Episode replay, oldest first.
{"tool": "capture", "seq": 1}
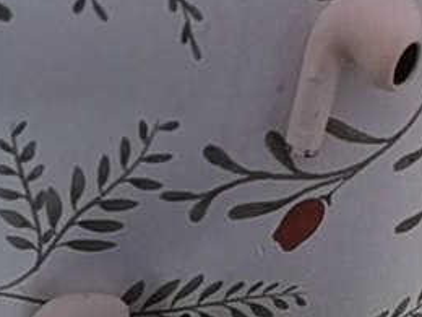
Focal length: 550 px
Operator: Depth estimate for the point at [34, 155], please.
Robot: 3.5 in, roughly.
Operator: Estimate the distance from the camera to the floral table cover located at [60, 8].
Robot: About 3.2 in.
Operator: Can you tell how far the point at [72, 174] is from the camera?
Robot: Roughly 3.6 in from the viewpoint.
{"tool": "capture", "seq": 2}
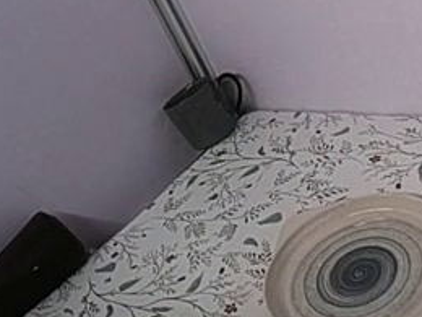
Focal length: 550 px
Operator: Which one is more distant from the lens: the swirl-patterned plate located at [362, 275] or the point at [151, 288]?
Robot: Probably the point at [151, 288].
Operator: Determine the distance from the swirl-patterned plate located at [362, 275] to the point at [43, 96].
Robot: ~19.6 in
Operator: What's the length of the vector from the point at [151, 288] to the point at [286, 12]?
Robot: ~15.5 in
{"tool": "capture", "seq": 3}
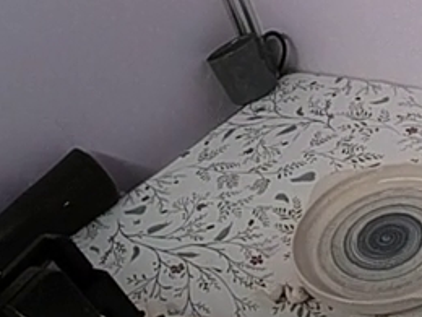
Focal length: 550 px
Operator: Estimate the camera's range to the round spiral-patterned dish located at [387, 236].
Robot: It's about 20.3 in away.
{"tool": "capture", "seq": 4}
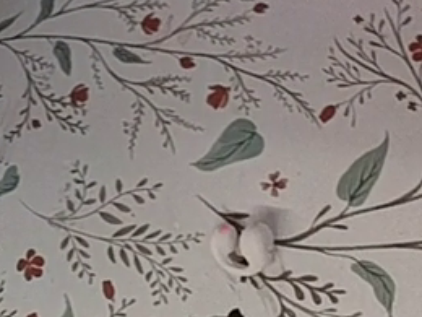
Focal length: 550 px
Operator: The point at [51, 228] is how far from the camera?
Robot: It's about 10.9 in away.
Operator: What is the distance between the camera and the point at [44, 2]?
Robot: The camera is 12.0 in from the point at [44, 2].
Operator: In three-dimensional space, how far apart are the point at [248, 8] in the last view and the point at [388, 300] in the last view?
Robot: The distance is about 5.8 in.
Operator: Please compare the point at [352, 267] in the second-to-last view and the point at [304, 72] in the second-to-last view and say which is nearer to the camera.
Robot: That would be the point at [352, 267] in the second-to-last view.
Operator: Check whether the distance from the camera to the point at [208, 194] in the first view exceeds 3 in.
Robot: Yes.
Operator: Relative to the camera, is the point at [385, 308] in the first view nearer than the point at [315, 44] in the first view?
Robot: No.
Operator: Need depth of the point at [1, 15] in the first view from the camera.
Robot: The camera is 3.2 in from the point at [1, 15] in the first view.
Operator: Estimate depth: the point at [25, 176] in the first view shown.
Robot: Approximately 3.5 in.
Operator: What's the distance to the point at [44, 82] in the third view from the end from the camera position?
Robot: It's roughly 29.8 in from the lens.
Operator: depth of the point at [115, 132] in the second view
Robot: That's 33.3 in.
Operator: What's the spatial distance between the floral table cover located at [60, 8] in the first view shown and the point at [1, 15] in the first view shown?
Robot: Somewhere around 0.4 in.
